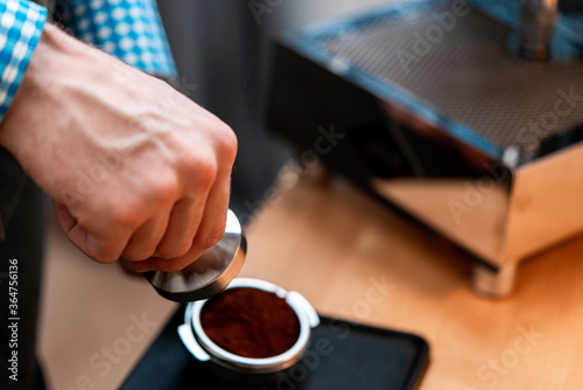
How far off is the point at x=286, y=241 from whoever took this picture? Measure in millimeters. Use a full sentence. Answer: Along the camera's viewing axis, the point at x=286, y=241 is 887 millimeters out.
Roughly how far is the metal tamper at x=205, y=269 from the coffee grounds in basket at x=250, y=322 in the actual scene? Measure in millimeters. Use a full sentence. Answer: The Euclidean distance from the metal tamper at x=205, y=269 to the coffee grounds in basket at x=250, y=322 measures 83 millimeters.
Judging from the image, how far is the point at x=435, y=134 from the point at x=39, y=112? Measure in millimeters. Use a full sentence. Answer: Going straight from the point at x=435, y=134 to the point at x=39, y=112 covers 314 millimeters.
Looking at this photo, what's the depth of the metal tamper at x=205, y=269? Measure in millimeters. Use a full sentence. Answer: The estimated depth of the metal tamper at x=205, y=269 from the camera is 634 millimeters.
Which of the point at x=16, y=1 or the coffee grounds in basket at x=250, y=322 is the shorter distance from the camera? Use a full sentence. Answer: Comparing how far the point at x=16, y=1 and the coffee grounds in basket at x=250, y=322 are from the camera, the nearer is the point at x=16, y=1.
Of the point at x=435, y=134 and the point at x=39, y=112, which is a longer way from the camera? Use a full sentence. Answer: Of the point at x=435, y=134 and the point at x=39, y=112, the one sitting further away is the point at x=435, y=134.
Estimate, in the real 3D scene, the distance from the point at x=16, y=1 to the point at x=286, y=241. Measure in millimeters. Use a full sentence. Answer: The vector from the point at x=16, y=1 to the point at x=286, y=241 has a length of 342 millimeters.
